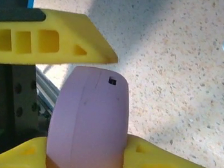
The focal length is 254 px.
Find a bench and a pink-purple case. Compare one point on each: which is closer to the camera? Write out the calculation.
Bench: pixel (164, 63), depth ≈ 28.7 cm
Pink-purple case: pixel (90, 126), depth ≈ 7.7 cm
Depths: 7.7 < 28.7
Closer to the camera: pink-purple case
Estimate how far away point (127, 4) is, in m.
0.348
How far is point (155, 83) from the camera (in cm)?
29.7
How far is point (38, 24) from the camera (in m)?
0.112
